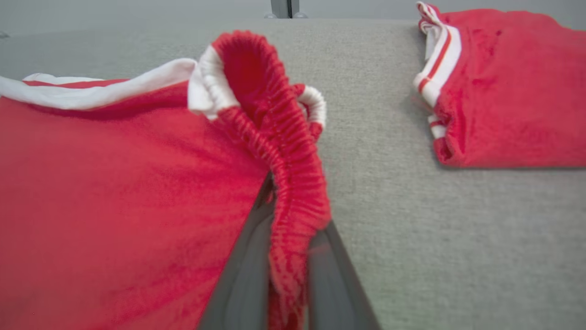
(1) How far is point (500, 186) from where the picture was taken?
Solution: 11.8 centimetres.
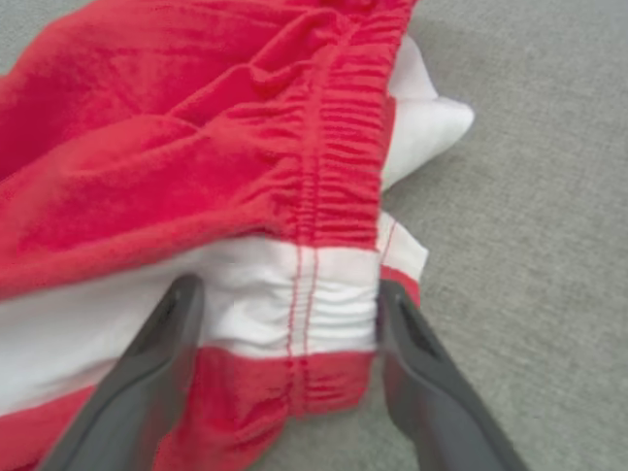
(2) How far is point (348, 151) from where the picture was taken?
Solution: 10.3 centimetres.
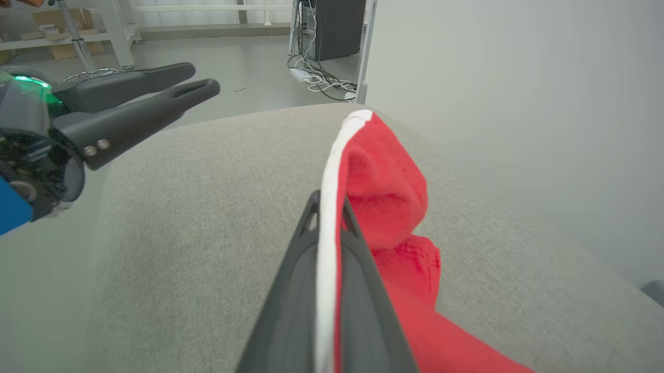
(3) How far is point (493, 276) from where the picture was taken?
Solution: 23.2 centimetres.
